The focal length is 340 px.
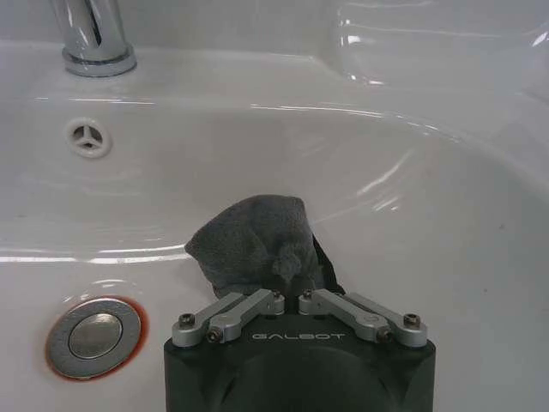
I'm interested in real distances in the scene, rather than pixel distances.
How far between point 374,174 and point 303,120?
7.0cm

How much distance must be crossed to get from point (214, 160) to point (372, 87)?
144mm

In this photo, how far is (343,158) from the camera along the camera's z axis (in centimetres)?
25.4

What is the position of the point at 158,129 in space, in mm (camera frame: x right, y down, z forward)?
(-79, -56, 236)

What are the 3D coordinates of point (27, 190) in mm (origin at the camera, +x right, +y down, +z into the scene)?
(-178, -14, 245)

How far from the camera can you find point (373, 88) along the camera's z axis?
276 millimetres

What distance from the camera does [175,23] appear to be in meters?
0.28

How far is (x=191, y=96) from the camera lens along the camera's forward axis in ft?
0.79

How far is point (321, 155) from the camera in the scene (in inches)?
9.93

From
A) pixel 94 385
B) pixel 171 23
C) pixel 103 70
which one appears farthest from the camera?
pixel 171 23

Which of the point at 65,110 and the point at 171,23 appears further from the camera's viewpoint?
the point at 171,23

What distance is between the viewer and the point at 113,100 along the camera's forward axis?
0.23 m

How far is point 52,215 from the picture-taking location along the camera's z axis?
0.840 ft

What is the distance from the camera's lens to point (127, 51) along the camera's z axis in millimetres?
254

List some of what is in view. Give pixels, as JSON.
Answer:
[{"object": "white ceramic washbasin", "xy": [412, 215]}]

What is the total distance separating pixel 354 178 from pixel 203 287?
145 mm

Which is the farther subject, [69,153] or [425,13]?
[425,13]

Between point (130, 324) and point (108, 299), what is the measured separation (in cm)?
2.8
